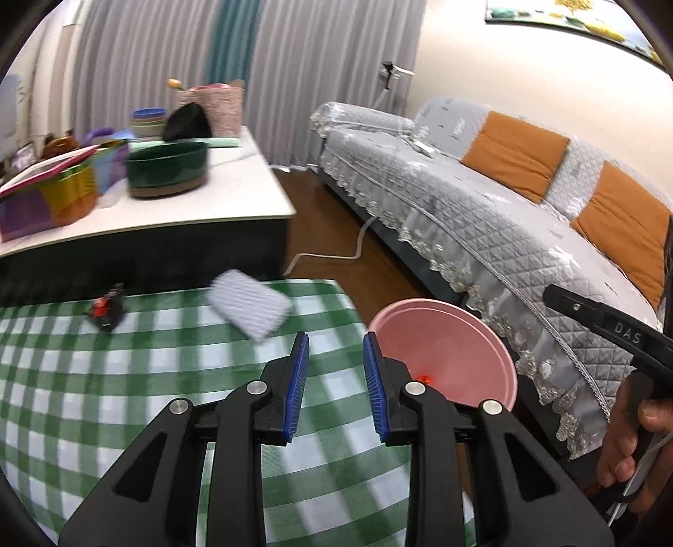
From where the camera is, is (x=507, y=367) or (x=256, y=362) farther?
(x=507, y=367)

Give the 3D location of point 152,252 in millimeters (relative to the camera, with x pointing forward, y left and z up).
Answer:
(247, 216, 26)

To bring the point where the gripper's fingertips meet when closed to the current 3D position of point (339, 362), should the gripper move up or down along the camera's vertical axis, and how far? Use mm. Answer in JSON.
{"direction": "down", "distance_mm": 57}

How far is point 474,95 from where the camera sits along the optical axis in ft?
4.034

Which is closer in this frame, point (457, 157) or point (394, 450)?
point (394, 450)

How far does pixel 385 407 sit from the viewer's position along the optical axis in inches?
2.86

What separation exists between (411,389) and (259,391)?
0.049 meters

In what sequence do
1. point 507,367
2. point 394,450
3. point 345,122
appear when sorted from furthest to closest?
point 345,122 > point 507,367 > point 394,450

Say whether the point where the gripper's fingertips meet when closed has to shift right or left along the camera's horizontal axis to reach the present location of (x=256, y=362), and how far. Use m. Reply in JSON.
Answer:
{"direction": "left", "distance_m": 0.080}

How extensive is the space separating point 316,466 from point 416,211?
804 mm

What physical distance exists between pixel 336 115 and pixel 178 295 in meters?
1.525

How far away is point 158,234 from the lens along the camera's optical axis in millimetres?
240

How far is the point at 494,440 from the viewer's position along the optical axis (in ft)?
0.166

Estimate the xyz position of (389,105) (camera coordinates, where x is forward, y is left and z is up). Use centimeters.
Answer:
(183.4, -44.9, 143.4)

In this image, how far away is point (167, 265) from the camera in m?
0.265

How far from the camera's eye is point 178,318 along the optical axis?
25.7cm

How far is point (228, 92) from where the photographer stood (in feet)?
1.905

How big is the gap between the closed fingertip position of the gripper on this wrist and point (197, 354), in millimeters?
180

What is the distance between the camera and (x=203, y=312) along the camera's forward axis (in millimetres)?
274

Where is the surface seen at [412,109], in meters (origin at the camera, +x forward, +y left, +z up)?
(1.864, -0.660, 1.441)

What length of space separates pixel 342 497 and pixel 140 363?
0.229 metres

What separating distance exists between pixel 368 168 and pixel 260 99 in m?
1.250

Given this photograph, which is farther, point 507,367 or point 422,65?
point 422,65

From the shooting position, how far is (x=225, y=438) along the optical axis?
5.3 centimetres

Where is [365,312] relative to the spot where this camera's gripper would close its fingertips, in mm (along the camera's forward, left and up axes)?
(644, -86, -81)

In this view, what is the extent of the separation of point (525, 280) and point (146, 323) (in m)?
0.704

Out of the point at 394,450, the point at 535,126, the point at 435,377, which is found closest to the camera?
the point at 394,450
